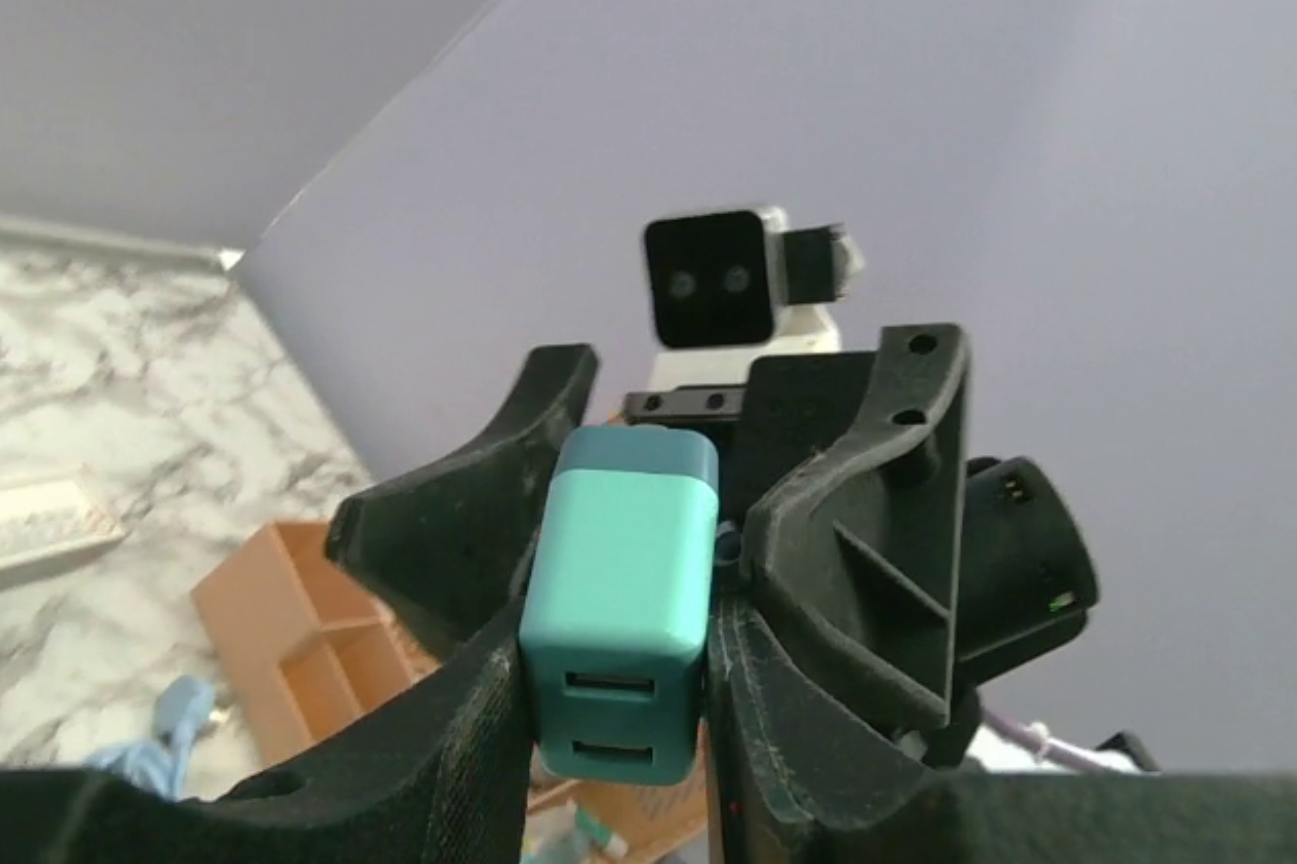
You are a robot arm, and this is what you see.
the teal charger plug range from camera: 12 cm.
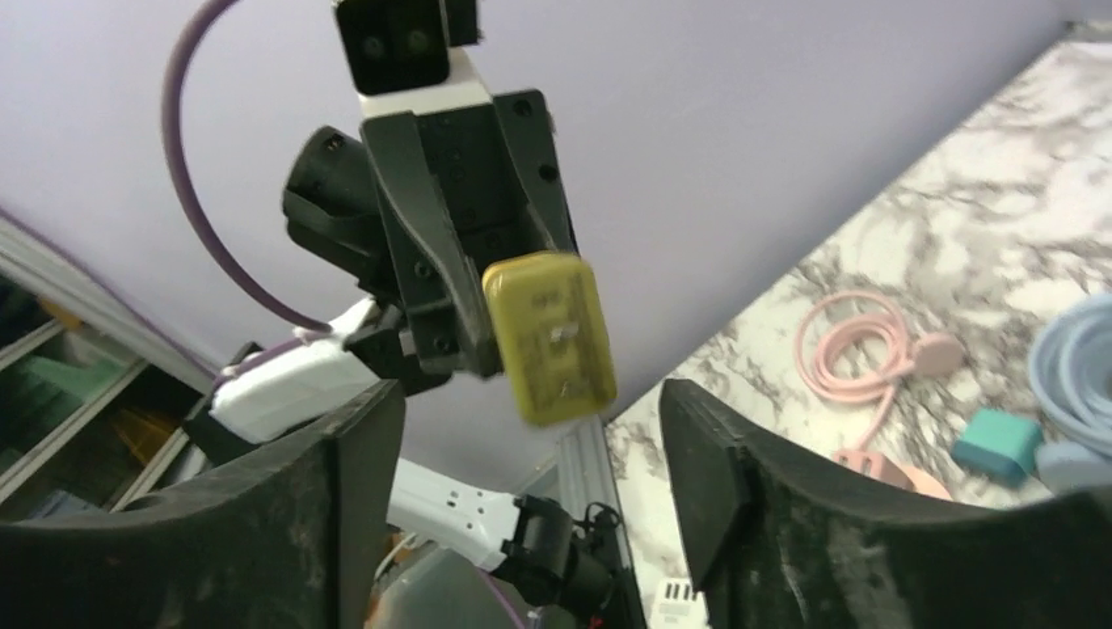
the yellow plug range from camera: 14 cm.
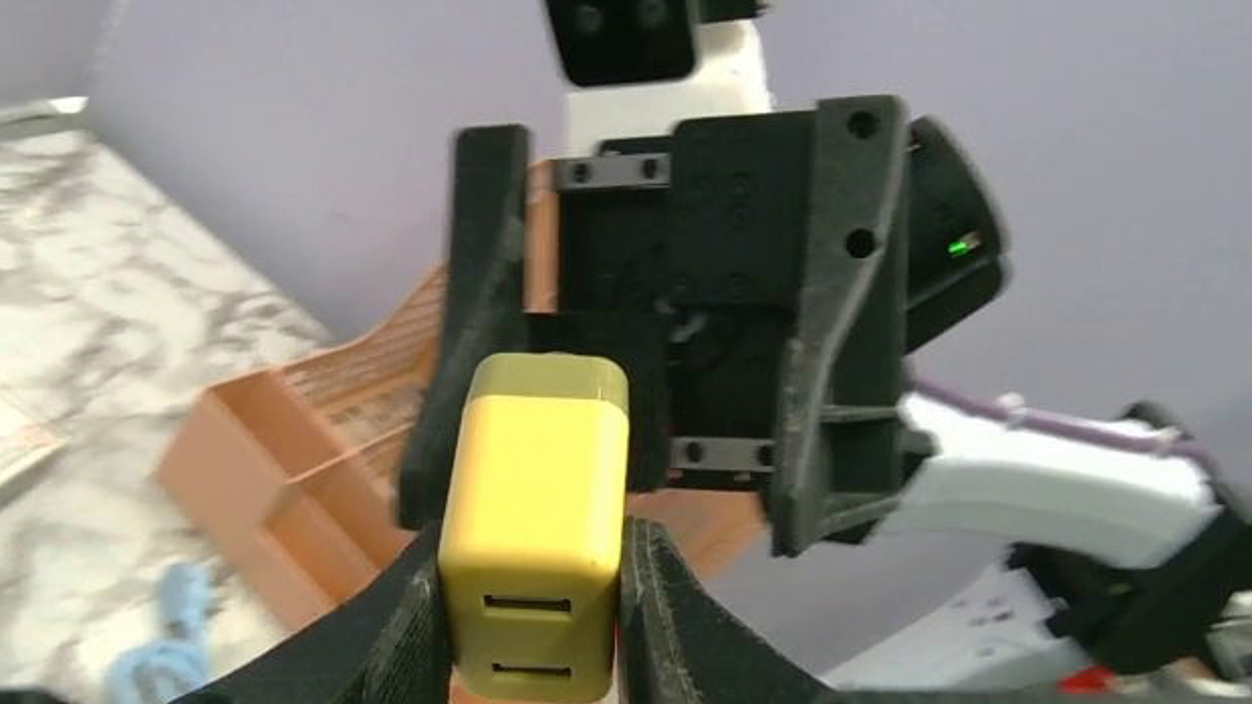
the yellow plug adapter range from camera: 12 cm.
